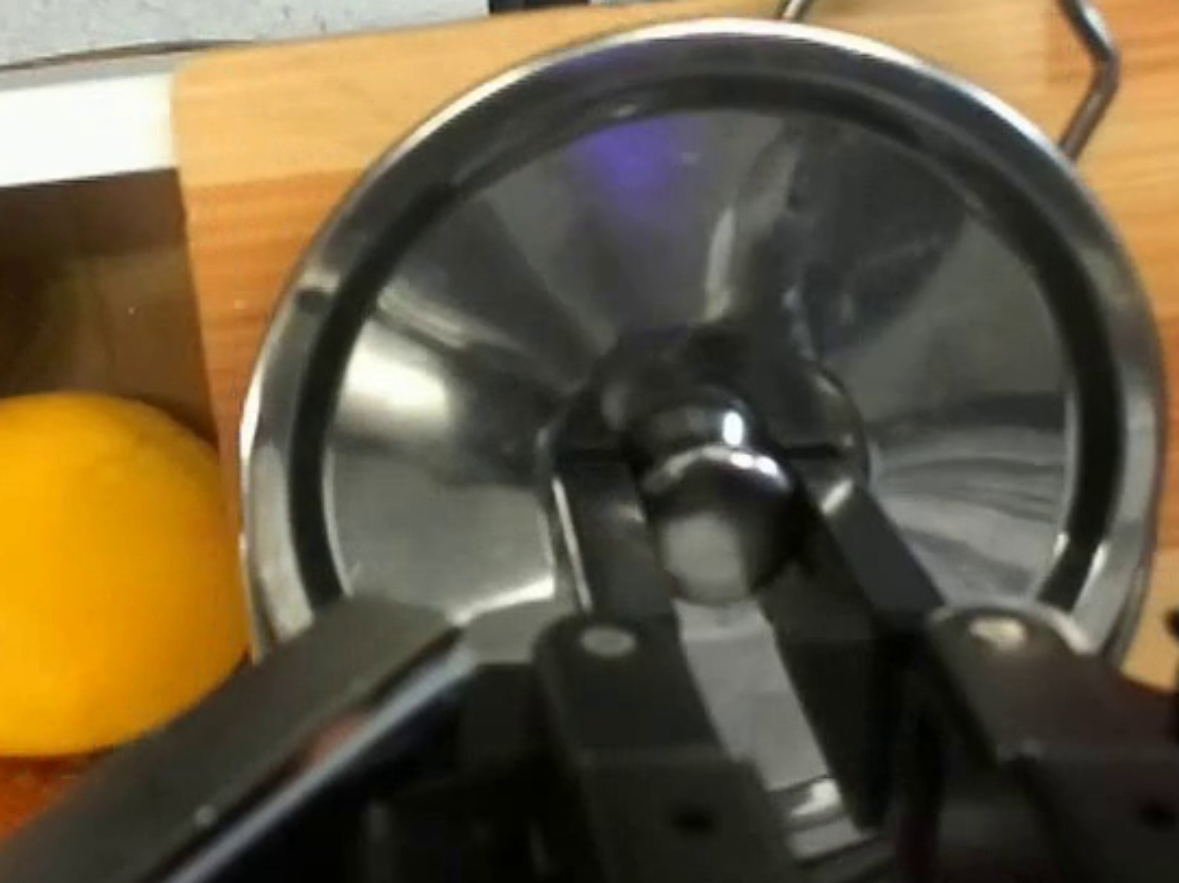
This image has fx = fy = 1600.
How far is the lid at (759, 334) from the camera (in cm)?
17.0
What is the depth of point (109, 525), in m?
0.25
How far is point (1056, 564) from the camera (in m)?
0.18
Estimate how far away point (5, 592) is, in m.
0.25
